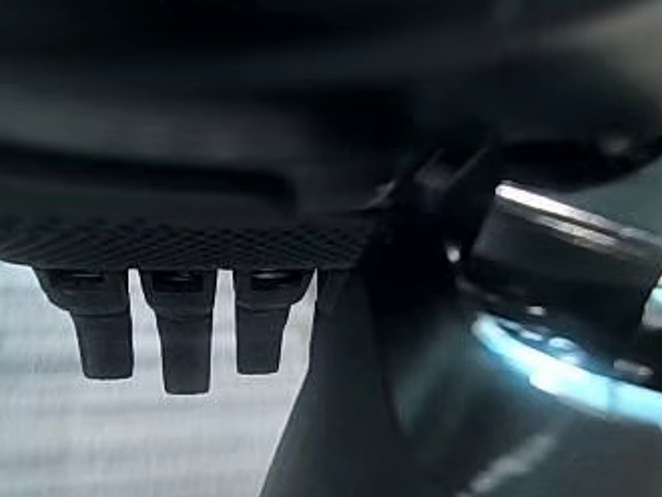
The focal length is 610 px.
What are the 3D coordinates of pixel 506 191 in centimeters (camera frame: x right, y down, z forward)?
(1.5, -0.5, 5.8)

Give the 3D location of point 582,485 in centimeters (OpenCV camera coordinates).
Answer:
(2.5, 2.4, 6.3)

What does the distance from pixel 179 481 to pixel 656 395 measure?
0.60m

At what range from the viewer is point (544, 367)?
0.200 feet

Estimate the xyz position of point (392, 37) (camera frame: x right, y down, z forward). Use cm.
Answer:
(0.5, -2.0, 6.3)

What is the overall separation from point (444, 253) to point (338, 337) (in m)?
0.02

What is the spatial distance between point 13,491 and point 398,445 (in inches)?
24.35

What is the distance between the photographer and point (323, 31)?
0.06 m

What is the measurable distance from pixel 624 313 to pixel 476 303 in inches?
0.59

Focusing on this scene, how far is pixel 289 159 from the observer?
6.8 cm

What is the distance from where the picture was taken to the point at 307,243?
79mm

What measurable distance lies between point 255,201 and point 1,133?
28mm

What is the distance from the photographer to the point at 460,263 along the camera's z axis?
6.4 centimetres

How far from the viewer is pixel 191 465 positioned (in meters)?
0.59

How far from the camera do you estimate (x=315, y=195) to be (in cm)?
7.0

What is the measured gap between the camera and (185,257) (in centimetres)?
8.2

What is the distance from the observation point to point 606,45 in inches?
2.68

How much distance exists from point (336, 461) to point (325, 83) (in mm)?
43
